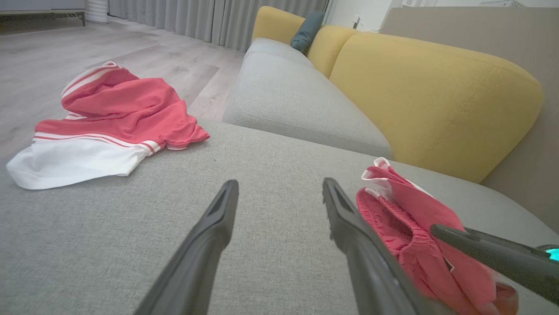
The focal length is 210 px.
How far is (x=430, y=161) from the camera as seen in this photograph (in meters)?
0.662

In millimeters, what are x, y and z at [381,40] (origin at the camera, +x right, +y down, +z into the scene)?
(508, -628, 1036)

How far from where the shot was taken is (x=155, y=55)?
1934 millimetres

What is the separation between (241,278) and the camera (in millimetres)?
185

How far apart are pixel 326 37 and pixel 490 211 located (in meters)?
1.822

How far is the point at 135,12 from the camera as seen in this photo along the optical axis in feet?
9.724

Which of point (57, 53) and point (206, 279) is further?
point (57, 53)

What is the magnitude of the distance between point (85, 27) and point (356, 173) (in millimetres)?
3141

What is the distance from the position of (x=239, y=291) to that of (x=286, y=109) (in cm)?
54.9

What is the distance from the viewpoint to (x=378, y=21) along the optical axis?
5.401 feet

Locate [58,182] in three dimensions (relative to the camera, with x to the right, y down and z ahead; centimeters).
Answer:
(-22.9, 1.6, 21.1)

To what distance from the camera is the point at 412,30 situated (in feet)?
4.173

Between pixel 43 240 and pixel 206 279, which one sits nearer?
pixel 206 279

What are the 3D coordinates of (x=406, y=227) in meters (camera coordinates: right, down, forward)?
(0.126, 0.060, 0.210)

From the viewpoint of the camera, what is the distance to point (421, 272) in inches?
7.93

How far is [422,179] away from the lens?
0.448 metres

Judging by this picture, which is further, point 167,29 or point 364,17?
point 167,29

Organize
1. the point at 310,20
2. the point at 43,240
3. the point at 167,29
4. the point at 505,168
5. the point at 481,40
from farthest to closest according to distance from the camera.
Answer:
1. the point at 167,29
2. the point at 310,20
3. the point at 481,40
4. the point at 505,168
5. the point at 43,240

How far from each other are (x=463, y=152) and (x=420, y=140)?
0.125 metres

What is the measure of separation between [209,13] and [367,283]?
12.886 feet

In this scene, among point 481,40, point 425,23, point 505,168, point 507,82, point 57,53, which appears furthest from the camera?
point 57,53

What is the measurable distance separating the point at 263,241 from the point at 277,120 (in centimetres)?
44.3

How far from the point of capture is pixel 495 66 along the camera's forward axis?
53.7cm
